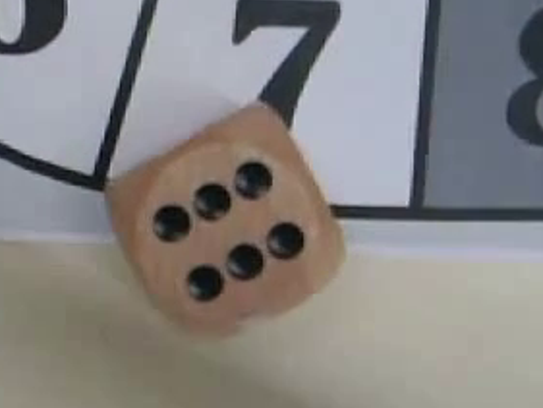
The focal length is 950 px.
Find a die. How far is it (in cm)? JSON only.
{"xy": [230, 236], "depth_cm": 13.4}
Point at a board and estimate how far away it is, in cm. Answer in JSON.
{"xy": [480, 84], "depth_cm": 16.0}
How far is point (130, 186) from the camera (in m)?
0.138
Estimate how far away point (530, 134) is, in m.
0.161
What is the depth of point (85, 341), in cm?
16.7
